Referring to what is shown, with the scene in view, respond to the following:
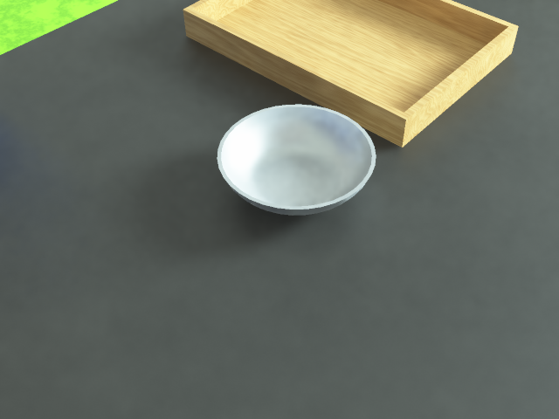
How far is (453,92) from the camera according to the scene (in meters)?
0.612

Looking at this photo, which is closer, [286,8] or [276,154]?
[276,154]

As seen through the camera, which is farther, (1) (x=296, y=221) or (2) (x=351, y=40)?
(2) (x=351, y=40)

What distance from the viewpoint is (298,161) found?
56.6 centimetres

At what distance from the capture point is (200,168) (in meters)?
0.568

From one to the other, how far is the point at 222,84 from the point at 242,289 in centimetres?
23.6

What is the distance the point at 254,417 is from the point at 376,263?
0.143m

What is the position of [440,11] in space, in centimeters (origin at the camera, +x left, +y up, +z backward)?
(-15.7, 19.3, -69.6)

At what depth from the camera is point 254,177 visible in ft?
1.815

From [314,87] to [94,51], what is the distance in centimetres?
22.3

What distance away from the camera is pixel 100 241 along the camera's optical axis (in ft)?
1.690

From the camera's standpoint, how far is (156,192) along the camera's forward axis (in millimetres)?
550

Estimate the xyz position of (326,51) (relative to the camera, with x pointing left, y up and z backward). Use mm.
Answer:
(-44, 149, -675)

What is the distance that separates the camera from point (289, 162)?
0.565m

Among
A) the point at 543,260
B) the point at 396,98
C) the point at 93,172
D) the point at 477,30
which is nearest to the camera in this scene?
the point at 543,260

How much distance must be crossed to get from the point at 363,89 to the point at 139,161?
0.681ft

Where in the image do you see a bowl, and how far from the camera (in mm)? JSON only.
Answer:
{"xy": [296, 159], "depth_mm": 568}

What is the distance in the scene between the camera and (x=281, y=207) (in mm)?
495
